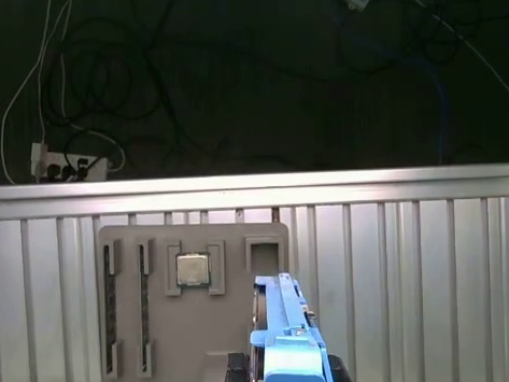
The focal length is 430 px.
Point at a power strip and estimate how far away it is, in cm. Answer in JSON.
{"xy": [42, 159], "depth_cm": 127.1}
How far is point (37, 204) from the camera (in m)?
0.469
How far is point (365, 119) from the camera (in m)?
1.327
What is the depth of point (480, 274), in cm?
48.9
